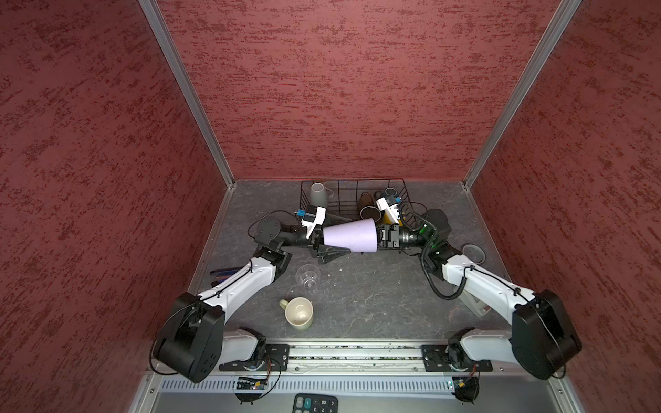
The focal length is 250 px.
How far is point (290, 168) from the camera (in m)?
1.22
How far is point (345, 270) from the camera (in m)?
0.94
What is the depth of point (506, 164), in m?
1.01
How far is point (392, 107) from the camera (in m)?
0.97
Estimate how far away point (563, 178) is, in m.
0.76
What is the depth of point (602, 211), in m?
0.64
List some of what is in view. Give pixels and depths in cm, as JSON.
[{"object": "olive green glass cup", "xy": [365, 199], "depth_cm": 104.0}, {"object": "aluminium rail frame", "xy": [383, 367], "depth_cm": 74.1}, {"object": "clear glass cup", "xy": [309, 274], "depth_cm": 88.0}]
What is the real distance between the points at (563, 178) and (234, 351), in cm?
102.3
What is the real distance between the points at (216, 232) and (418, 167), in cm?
97.2
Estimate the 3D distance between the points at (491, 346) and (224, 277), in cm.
82.3
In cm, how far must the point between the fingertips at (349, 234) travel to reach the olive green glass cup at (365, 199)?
41.7
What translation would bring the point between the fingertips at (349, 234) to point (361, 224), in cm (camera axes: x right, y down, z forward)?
2.8, -2.8, -2.0
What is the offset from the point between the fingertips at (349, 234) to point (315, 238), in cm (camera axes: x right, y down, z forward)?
-8.8, 0.7, -2.1
